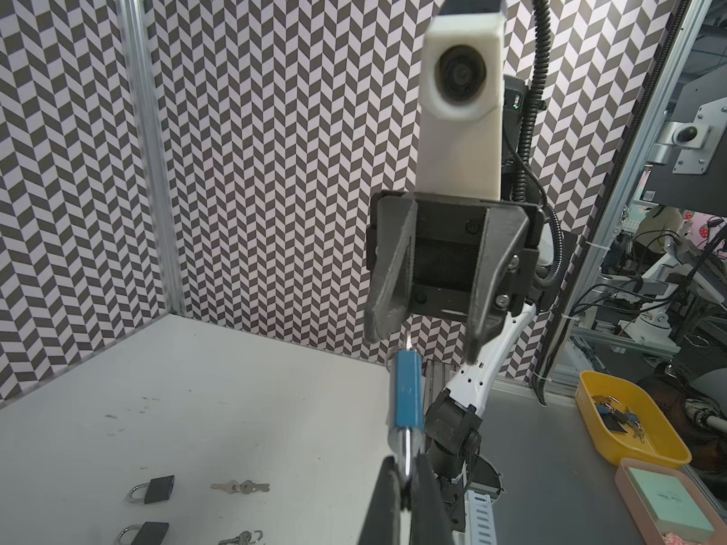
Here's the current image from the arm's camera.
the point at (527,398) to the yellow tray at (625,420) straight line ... 8.7 in
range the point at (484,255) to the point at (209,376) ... 27.0 in
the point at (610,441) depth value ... 20.7 in
